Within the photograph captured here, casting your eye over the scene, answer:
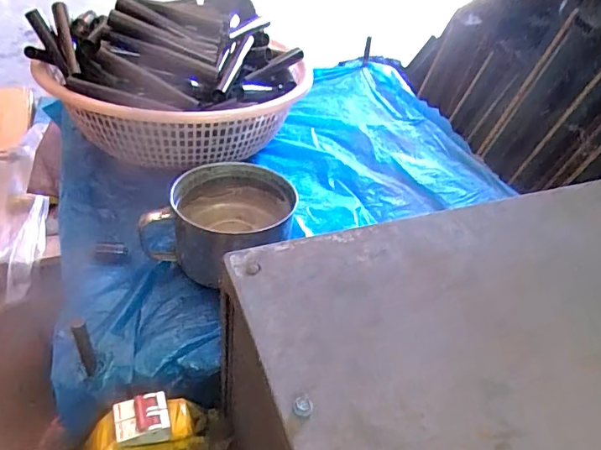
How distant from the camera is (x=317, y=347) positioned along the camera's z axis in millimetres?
296

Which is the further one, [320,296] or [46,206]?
[46,206]

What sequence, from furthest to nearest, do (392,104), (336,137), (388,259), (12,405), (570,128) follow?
1. (12,405)
2. (570,128)
3. (392,104)
4. (336,137)
5. (388,259)

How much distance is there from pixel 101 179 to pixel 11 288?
53.8cm

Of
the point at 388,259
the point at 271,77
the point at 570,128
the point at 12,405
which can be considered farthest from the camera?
the point at 12,405

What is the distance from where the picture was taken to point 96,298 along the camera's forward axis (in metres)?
0.508

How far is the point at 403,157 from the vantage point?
0.784 metres

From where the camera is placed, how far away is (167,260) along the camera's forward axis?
53.5cm

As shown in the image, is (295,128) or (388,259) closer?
(388,259)

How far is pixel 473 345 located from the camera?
1.000 feet

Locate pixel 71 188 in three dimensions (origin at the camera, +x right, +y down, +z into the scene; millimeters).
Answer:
(-321, -51, 654)

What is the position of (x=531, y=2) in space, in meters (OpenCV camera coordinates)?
(0.532, -0.510, 1.072)

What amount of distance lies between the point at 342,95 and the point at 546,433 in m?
0.789

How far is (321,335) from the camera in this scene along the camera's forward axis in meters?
0.303

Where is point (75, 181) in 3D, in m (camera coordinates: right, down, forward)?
(-0.321, -0.062, 0.666)

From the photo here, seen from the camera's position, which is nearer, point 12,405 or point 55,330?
point 55,330

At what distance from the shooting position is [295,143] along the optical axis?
0.786m

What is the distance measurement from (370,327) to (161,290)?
289 mm

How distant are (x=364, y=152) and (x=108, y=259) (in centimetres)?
44.5

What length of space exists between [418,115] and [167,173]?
0.503 meters

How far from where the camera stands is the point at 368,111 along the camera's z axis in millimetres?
917

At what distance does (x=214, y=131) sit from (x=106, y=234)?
7.52 inches

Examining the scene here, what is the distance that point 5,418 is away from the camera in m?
1.212
